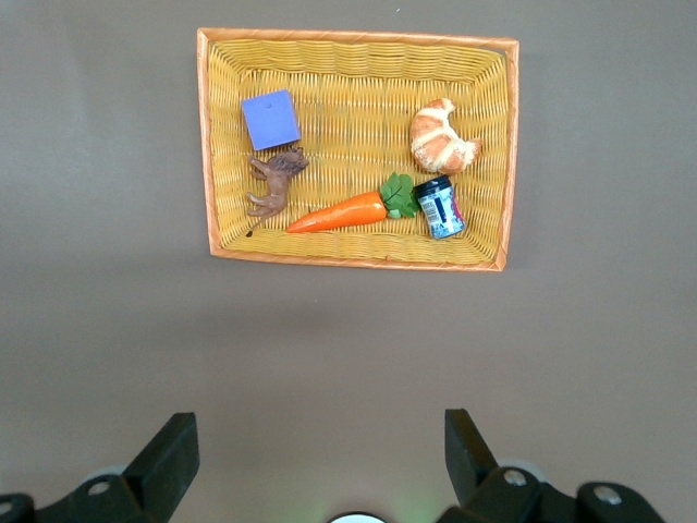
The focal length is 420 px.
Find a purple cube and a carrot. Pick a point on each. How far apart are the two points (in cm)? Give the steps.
Purple cube: at (269, 113), depth ≈ 52.5 cm
Carrot: at (364, 209), depth ≈ 57.1 cm
Gap across the image ≈ 16.5 cm
Depth gap = 57.1 − 52.5 = 4.6 cm
Distance = √(gap across the image² + depth gap²) = √(16.5² + 4.6²) = 17.1 cm
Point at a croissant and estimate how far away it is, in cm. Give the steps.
Pixel: (439, 149)
Edge pixels: (419, 111), (462, 169)
Span in the image = √((462 − 419)² + (169 − 111)²) = 72 px
Actual span ≈ 9.4 cm
Distance = focal length × actual span ÷ span in the image = 420 × 9.4 ÷ 72 = 54.8 cm
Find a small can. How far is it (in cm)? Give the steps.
Pixel: (433, 195)
Edge pixels: (429, 180), (451, 235)
Span in the image = √((451 − 429)² + (235 − 180)²) = 59 px
Actual span ≈ 7.8 cm
Distance = focal length × actual span ÷ span in the image = 420 × 7.8 ÷ 59 = 55.5 cm
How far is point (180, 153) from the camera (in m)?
0.59
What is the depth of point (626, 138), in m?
0.57
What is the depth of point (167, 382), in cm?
65.0
